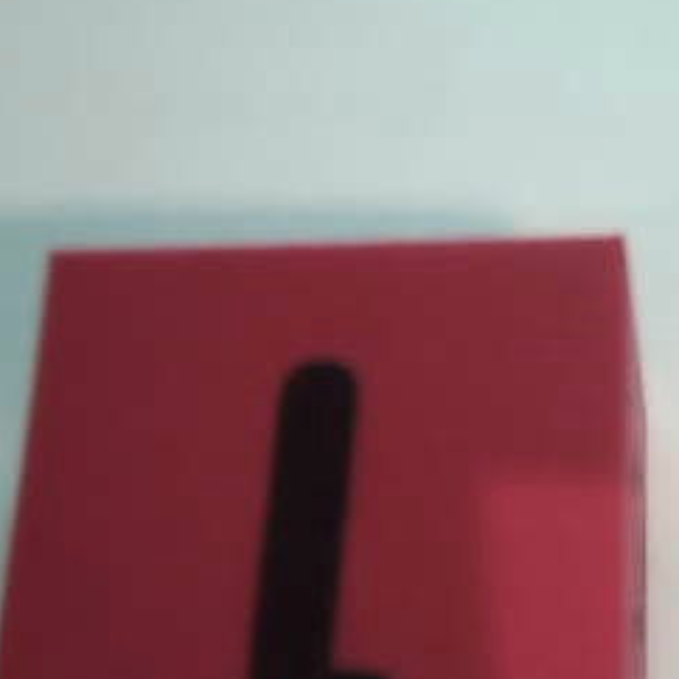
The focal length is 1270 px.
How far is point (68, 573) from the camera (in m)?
0.09
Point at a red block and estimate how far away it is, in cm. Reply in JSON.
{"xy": [321, 618], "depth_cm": 8.9}
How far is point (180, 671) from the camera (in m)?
0.09
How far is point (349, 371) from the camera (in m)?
0.09
